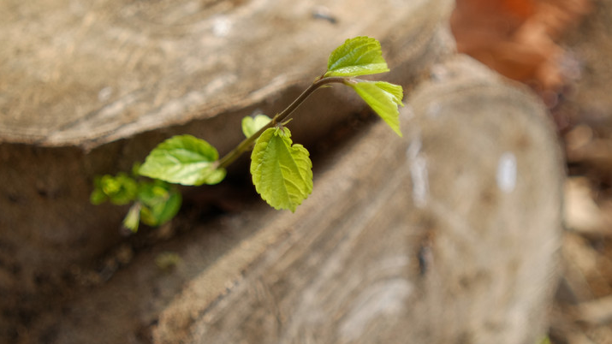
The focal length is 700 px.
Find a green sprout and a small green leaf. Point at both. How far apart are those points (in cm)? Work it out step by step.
Green sprout: at (263, 145), depth ≈ 17.4 cm
Small green leaf: at (183, 162), depth ≈ 20.4 cm
Gap across the image ≈ 2.5 cm
Depth gap = 20.4 − 17.4 = 3.0 cm
Distance = √(gap across the image² + depth gap²) = √(2.5² + 3.0²) = 3.9 cm
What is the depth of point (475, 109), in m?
0.28
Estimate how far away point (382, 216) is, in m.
0.25
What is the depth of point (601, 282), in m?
0.42
